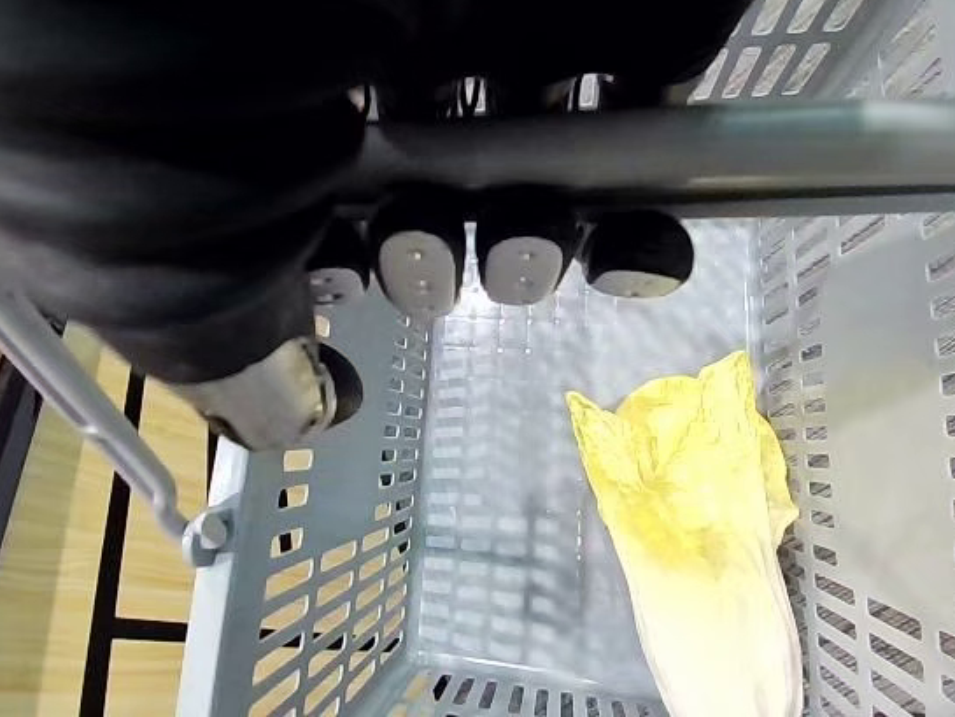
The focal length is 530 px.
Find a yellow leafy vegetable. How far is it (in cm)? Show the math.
Position in the image: (686, 467)
Edges: (626, 569), (787, 526)
Span in the image = sqrt((787 - 626)^2 + (569 - 526)^2) = 167 px
Actual span: about 7.7 cm
Depth = focal length * actual span / span in the image = 530 * 7.7 / 167 = 24.4 cm
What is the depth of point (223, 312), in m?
0.064
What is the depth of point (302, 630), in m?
0.216
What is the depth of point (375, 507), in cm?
27.9
